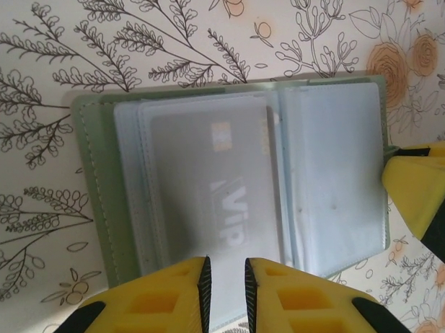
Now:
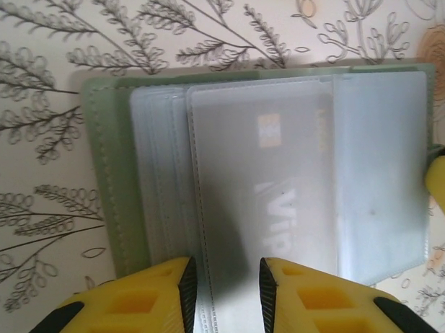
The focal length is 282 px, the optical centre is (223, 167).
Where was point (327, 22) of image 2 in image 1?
[282, 42]
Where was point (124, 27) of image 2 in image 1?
[101, 50]
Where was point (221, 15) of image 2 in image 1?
[187, 38]
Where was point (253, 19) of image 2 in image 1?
[216, 40]
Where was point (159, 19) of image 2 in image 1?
[132, 43]
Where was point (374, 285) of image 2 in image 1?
[339, 276]
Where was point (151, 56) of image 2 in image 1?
[126, 74]
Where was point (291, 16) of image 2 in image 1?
[250, 37]
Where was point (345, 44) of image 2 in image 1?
[300, 60]
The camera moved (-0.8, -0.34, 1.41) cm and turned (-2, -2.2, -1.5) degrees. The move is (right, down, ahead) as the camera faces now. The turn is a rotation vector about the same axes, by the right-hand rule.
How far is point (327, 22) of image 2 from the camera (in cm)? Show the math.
Match in image 1: (282, 42)
Lens distortion: small
With the camera's turn undone = (282, 42) rotated by (2, 2.2, 1.5) degrees = (298, 31)
Disparity in x = 298 - 327 = -29 px
Pixels from centre = 298 - 223 = 75 px
Depth = (focal length * move right - pixels from centre * move ahead) / disparity = (282 * (-0.8) - 75 * 1.41) / (-29) = (-225.6 - 105.75) / (-29) = -331.35 / (-29) = 11.4 cm
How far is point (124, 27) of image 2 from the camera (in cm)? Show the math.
Match in image 1: (101, 50)
Lens distortion: small
With the camera's turn undone = (101, 50) rotated by (2, 2.2, 1.5) degrees = (115, 37)
Disparity in y = 37 - 27 = 10 px
Pixels from centre = 37 - 167 = -130 px
Depth = (focal length * move down - pixels from centre * move ahead) / disparity = (282 * (-0.34) - (-130) * 1.41) / 10 = (-95.88 - (-183.3)) / 10 = 87.42 / 10 = 8.7 cm
